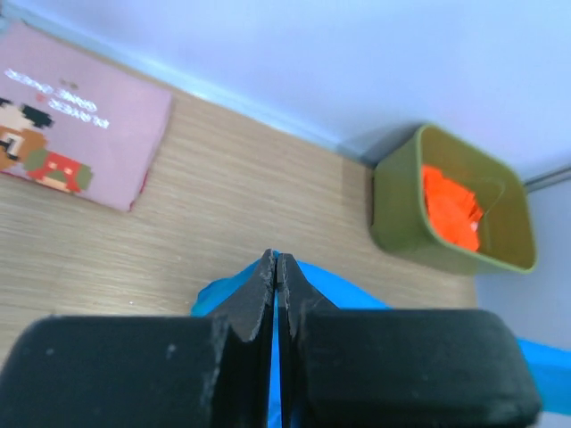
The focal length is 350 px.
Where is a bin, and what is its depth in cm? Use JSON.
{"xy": [403, 231], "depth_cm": 69.4}
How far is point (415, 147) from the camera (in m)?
0.700
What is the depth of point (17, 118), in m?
0.477
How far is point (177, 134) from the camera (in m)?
0.631
